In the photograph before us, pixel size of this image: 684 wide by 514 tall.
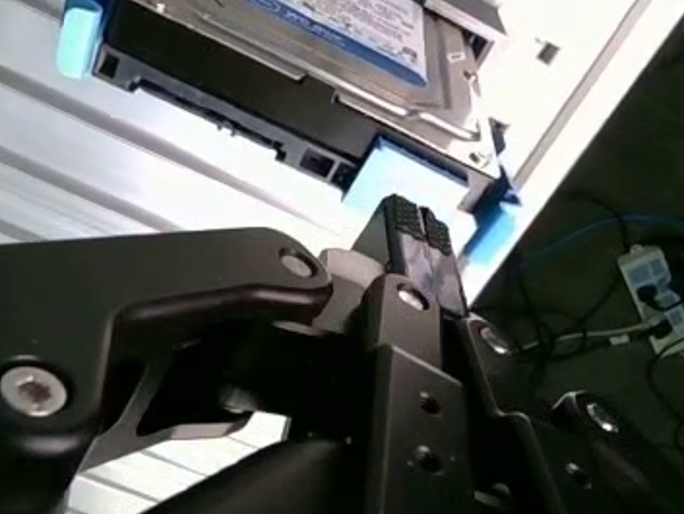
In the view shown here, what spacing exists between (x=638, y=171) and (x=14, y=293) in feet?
4.108

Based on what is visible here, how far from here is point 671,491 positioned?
0.106m

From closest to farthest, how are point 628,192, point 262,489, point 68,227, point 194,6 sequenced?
point 262,489 < point 194,6 < point 68,227 < point 628,192

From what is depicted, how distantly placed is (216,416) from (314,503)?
30 mm

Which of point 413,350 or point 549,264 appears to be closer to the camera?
point 413,350

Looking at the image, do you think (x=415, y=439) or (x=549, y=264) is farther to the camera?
(x=549, y=264)

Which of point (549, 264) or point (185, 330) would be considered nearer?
point (185, 330)

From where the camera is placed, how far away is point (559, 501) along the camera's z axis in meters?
0.086

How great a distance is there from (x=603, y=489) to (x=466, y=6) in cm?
23.1

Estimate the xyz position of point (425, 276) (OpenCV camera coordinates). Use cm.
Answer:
(1.5, 0.4, 14.0)

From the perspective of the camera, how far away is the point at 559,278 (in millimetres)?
1332

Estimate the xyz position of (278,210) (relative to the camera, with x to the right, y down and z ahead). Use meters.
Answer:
(-0.031, -0.022, 0.377)

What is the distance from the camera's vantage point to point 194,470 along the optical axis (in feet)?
1.563

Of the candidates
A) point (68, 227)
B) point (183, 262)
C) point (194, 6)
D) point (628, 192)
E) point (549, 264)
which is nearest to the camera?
point (183, 262)

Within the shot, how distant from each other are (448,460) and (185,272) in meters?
0.041

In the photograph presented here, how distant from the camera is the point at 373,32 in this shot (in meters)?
0.229

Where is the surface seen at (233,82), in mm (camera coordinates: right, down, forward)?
(-25, -41, 183)

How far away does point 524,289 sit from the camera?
1.345 meters

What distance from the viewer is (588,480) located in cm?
9.3

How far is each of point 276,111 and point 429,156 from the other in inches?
1.53

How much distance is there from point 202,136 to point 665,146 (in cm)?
101.4

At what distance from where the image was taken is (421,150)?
19.0 cm

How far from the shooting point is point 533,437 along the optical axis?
0.098m
